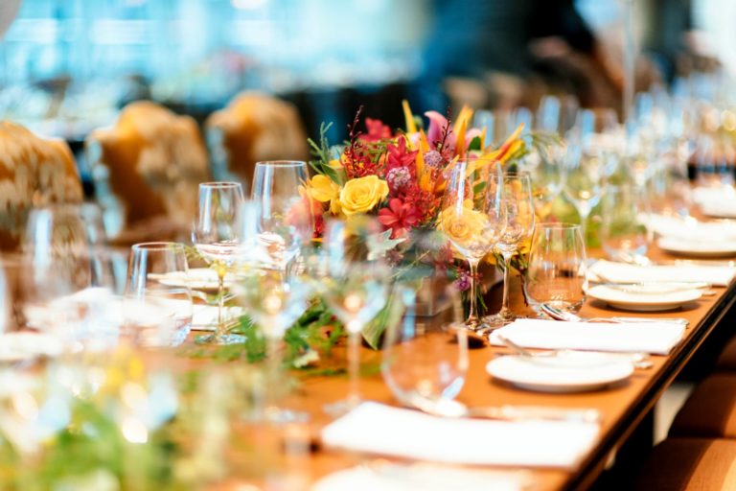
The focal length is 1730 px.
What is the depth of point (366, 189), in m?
2.264
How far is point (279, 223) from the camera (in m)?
2.148
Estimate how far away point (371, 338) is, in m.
2.133
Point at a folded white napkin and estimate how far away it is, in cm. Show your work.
Location: (460, 437)
Endpoints: (322, 430), (590, 447)
Size in the image = sqrt((590 - 322)**2 + (447 - 430)**2) = 269 px
Actual size ~ 27.6 cm
Depth = focal length * actual size / size in the image = 1730 * 27.6 / 269 = 177.5 cm
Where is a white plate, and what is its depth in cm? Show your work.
Location: (561, 372)
Endpoints: (486, 370), (632, 370)
Size in the image = 632 - 486 = 146 px
Actual size ~ 16.8 cm
Depth = focal length * actual size / size in the image = 1730 * 16.8 / 146 = 199.1 cm
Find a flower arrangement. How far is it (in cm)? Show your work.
Location: (397, 168)
Endpoints: (310, 195), (519, 133)
Size in the image = sqrt((519 - 310)**2 + (195 - 133)**2) = 218 px
Actual size ~ 29.1 cm
Depth = focal length * actual size / size in the image = 1730 * 29.1 / 218 = 230.9 cm
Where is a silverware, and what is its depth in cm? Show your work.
Location: (509, 412)
Endpoints: (415, 405), (599, 416)
Size in the image = sqrt((599 - 415)**2 + (416 - 405)**2) = 184 px
Actual size ~ 19.6 cm
Depth = focal length * actual size / size in the image = 1730 * 19.6 / 184 = 184.3 cm
